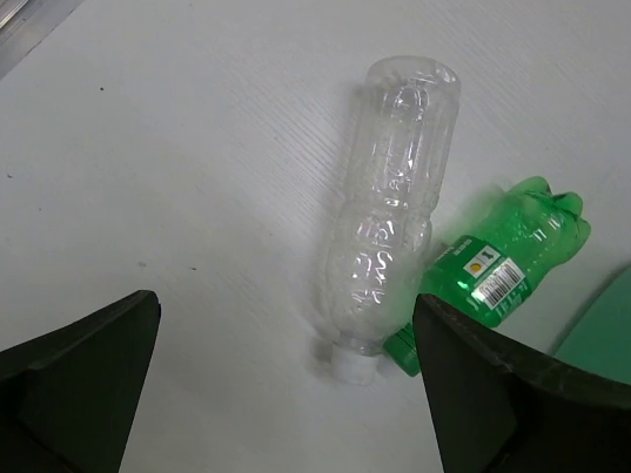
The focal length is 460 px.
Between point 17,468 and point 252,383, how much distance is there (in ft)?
0.84

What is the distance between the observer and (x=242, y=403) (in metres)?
0.32

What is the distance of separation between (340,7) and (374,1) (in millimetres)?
26

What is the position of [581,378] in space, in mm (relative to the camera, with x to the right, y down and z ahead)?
(46, 25, 80)

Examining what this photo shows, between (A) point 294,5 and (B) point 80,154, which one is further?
(A) point 294,5

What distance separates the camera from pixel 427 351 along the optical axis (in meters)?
0.13

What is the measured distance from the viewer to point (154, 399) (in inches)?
12.32

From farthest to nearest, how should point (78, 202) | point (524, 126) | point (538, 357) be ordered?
point (524, 126)
point (78, 202)
point (538, 357)

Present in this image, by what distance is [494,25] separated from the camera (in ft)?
1.16

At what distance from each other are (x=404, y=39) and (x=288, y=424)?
0.29m

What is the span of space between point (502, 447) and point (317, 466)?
0.913 ft

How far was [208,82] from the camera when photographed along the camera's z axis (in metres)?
0.32

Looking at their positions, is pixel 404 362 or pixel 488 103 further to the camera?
pixel 488 103

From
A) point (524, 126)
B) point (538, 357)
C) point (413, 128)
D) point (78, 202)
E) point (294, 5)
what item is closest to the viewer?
point (538, 357)

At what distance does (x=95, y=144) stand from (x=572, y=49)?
36.2cm

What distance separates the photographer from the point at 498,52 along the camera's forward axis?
0.35 m

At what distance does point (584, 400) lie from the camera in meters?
0.06

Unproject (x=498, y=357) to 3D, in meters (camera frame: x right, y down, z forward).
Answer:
(0.036, 0.024, 0.090)

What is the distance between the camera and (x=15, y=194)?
0.30 metres

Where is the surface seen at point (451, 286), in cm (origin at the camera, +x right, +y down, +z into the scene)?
(8.7, 3.2, 29.6)

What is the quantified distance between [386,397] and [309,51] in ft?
0.84

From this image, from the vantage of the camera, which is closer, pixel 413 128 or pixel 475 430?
pixel 475 430

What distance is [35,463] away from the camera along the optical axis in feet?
0.27
